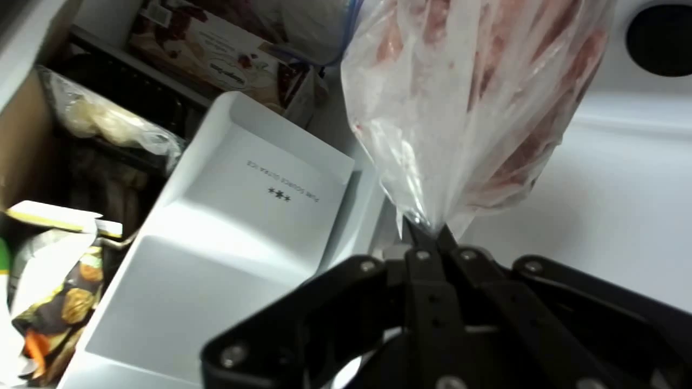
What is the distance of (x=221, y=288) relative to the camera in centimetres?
41.5

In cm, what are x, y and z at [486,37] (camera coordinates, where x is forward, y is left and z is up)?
(14.1, -4.9, 5.6)

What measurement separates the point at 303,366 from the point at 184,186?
1.009 feet

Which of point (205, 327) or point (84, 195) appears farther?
point (84, 195)

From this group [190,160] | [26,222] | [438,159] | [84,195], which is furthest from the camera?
[84,195]

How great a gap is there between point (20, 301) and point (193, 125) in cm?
26.4

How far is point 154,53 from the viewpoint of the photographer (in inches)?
24.50

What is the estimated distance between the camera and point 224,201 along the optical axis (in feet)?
1.19

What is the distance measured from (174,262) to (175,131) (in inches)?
5.50

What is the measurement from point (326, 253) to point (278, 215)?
7.4cm

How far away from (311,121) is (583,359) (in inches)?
27.30

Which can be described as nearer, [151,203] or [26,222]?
[26,222]

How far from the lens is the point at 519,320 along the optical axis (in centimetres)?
9.0

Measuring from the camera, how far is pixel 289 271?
0.41 m

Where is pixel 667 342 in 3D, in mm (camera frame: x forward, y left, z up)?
(92, -73, -34)

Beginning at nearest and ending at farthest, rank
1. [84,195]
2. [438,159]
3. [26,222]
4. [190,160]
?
[438,159]
[190,160]
[26,222]
[84,195]

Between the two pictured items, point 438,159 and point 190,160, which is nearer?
point 438,159

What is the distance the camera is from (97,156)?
572 mm

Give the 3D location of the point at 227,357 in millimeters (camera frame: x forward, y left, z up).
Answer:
(85, 26, -35)

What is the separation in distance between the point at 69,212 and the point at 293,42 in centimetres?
40.1

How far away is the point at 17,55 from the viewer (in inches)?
12.54

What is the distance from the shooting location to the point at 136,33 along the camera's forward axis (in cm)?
61.9

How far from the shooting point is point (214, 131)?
0.37 metres
